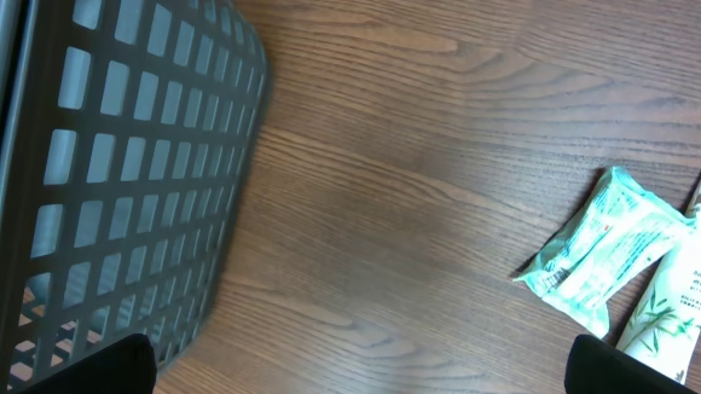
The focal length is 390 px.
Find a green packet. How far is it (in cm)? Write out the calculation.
Pixel: (626, 227)
Endpoints: (558, 309), (653, 194)
Span in the image = sqrt((653 - 558)^2 + (309 - 194)^2) = 149 px
Physical span ≈ 11.6 cm
Depth = focal length * physical span / span in the image = 390 * 11.6 / 149 = 30.4 cm
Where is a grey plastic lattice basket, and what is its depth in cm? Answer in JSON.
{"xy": [125, 94], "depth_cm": 20.0}
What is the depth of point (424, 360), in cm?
38.9
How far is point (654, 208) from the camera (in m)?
0.300
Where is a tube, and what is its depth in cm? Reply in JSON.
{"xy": [694, 284], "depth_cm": 31.2}
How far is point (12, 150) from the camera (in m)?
0.143
